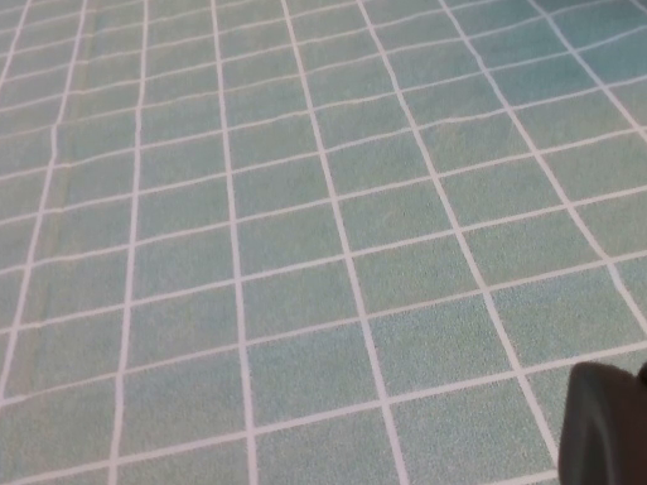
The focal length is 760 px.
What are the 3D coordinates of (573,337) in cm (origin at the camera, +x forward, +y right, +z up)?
(27.2, 8.9, -3.4)

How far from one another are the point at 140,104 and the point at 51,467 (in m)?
0.255

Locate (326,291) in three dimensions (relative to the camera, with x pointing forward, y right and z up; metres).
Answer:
(0.316, 0.001, -0.020)

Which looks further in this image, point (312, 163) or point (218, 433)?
point (312, 163)

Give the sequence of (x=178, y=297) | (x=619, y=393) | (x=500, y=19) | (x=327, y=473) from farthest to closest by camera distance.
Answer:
(x=500, y=19), (x=178, y=297), (x=327, y=473), (x=619, y=393)

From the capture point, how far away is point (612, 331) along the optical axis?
27.1 cm

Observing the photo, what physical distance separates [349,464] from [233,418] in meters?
0.049

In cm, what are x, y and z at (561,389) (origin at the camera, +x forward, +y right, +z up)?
(25.7, 8.1, -5.0)

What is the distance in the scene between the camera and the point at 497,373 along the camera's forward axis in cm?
26.8

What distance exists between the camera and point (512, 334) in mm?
279

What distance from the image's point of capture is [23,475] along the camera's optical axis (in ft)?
0.908

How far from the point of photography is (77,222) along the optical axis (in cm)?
39.0

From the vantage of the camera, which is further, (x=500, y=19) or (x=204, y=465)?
(x=500, y=19)

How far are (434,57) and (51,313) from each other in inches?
9.90

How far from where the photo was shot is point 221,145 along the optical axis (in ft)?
1.367

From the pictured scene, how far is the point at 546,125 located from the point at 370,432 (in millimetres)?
189

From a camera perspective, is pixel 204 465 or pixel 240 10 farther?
pixel 240 10

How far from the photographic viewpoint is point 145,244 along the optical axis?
14.37 inches

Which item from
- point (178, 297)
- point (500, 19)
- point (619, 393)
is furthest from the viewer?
point (500, 19)

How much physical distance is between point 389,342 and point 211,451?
0.076 metres

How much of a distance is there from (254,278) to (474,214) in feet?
0.330

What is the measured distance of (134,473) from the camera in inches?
10.53

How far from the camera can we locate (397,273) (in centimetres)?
31.6
